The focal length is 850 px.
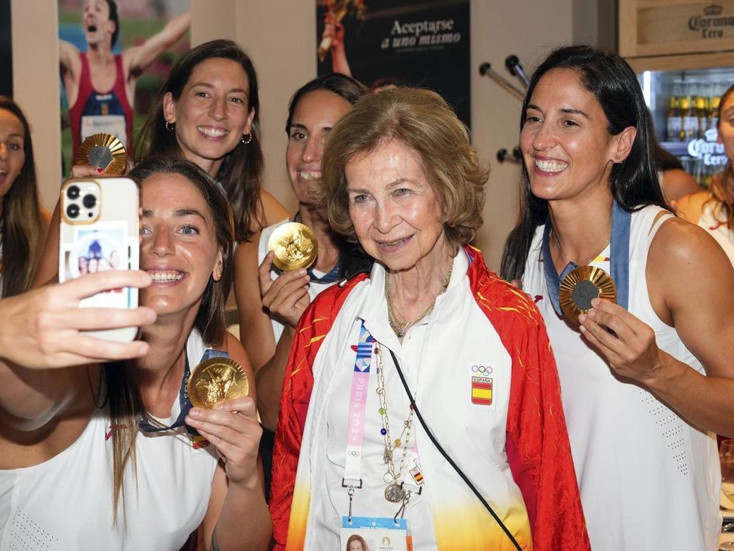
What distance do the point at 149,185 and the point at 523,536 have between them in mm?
1425

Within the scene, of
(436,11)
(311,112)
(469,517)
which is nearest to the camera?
(469,517)

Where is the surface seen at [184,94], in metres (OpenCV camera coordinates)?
(-0.72, -0.71, 3.33)

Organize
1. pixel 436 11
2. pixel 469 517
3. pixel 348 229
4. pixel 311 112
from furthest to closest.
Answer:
1. pixel 436 11
2. pixel 311 112
3. pixel 348 229
4. pixel 469 517

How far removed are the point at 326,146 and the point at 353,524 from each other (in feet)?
3.38

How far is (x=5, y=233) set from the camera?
14.7 feet

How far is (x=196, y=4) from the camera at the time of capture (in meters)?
7.50

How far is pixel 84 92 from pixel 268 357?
421 cm

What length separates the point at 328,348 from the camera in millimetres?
2354

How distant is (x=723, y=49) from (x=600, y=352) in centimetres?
380

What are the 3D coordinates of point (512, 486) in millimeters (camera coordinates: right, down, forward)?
(374, 543, 2179)

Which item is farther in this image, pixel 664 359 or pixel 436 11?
pixel 436 11

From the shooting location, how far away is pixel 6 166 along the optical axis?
179 inches

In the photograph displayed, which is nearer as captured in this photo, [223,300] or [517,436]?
[517,436]

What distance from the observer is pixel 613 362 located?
2.14 m

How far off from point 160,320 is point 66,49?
187 inches

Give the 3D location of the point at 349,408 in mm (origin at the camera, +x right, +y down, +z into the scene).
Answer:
(-47, 351, 2248)

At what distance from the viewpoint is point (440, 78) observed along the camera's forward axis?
7600mm

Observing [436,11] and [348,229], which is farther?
[436,11]

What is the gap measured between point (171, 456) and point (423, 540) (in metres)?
0.75

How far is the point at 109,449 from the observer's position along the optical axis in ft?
7.36

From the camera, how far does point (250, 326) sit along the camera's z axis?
10.4 feet

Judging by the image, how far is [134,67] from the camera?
22.4 feet
